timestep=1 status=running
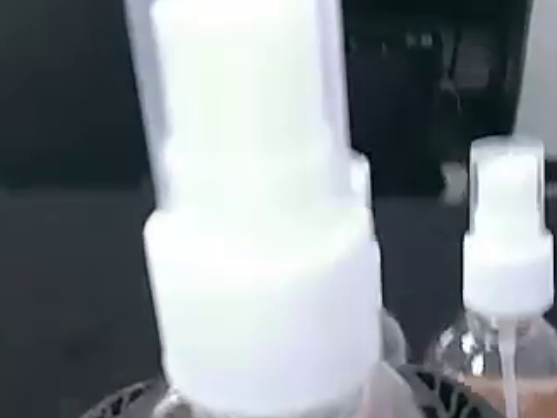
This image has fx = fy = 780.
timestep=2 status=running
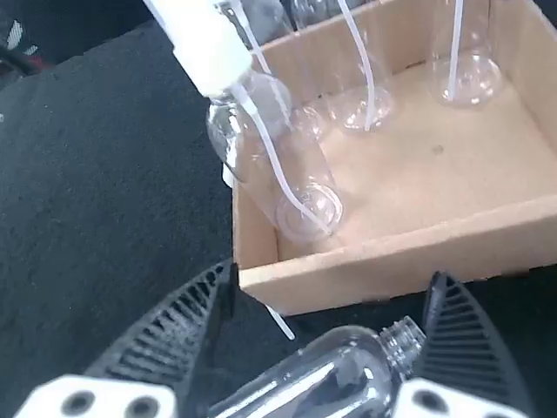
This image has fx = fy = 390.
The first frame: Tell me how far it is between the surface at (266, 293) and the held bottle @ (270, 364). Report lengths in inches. 0.3 inches
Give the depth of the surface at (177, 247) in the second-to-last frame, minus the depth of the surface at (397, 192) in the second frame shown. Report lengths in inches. -6.3 inches
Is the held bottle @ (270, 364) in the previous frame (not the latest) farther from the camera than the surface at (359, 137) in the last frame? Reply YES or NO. NO
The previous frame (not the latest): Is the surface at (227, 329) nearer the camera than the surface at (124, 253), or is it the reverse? The surface at (227, 329)
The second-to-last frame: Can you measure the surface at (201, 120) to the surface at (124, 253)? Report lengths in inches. 13.4 inches
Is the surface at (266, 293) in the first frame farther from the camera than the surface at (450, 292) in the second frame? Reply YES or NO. NO
